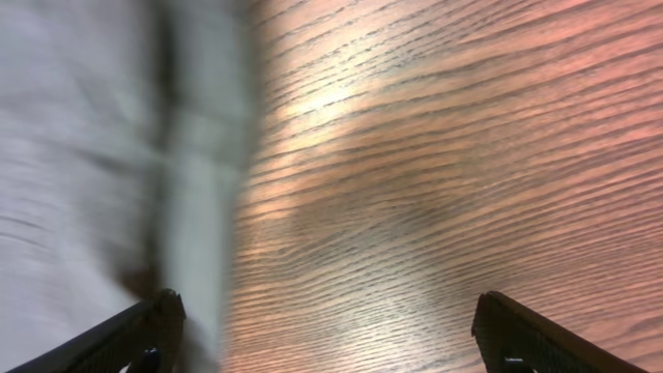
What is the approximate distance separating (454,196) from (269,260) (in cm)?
10.8

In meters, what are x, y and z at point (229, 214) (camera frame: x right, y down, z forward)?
(-0.056, 0.017, 0.192)

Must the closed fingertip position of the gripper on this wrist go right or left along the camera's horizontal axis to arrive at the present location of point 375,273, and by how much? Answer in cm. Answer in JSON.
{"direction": "right", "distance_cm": 2.7}

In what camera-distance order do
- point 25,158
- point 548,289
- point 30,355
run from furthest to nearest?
point 30,355 → point 25,158 → point 548,289

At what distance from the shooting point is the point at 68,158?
0.648 ft

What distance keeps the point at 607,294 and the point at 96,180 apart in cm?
29.1

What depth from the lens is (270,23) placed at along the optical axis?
16.7 centimetres

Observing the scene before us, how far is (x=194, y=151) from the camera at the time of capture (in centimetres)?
18.7

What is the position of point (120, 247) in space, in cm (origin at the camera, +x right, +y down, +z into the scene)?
(-12.8, 3.8, 20.6)

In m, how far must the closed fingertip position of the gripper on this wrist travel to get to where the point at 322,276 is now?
0.10

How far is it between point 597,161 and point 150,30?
0.771 ft

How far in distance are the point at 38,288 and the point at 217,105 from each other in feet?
0.58

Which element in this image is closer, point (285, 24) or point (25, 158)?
point (285, 24)

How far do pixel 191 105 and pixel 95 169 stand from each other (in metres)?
0.07

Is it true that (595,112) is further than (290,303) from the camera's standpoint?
No

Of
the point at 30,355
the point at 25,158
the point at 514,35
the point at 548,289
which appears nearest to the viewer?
the point at 514,35

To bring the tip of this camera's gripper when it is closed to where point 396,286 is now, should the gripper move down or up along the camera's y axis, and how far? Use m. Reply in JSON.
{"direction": "down", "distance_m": 0.022}

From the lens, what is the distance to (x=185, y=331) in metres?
0.21

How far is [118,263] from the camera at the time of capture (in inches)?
8.20

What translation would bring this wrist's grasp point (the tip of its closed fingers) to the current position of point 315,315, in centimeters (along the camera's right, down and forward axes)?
(-0.7, 4.2, 10.4)

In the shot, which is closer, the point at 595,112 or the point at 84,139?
the point at 595,112

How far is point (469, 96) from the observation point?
0.534 feet

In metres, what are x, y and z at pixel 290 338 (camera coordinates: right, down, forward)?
(-0.023, 0.093, 0.204)

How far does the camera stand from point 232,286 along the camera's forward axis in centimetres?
20.1

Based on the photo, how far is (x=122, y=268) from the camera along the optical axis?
0.21 meters

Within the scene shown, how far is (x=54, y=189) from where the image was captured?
20.3 centimetres

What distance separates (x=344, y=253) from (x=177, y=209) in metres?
0.10
